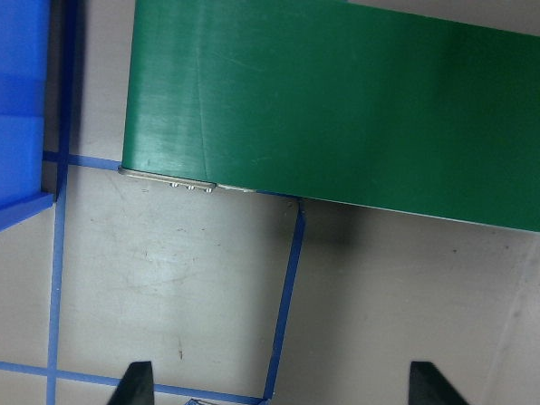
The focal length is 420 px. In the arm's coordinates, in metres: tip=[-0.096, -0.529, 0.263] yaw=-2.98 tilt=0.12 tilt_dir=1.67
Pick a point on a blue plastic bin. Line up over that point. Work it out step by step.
Blue plastic bin: pixel (5, 32)
Where the gripper would land: (266, 217)
Gap right in the image ≈ -0.196 m
Gap up in the image ≈ 0.162 m
Image right, in the arm's axes = (cos(yaw), sin(yaw)) = (cos(-2.98), sin(-2.98)) = (-0.987, -0.161)
Image up, in the arm's axes = (-sin(yaw), cos(yaw)) = (0.161, -0.987)
Move = gap right · image right + gap up · image up = -0.196 · (-0.987, -0.161) + 0.162 · (0.161, -0.987) = (0.220, -0.128) m
Goal = tip + move = (-0.096, -0.529) + (0.220, -0.128) = (0.124, -0.657) m
Length of the move = √(0.220² + (-0.128)²) = 0.255 m
Lined up to begin with (within 0.02 m)? 0.255 ≥ 0.02, so no
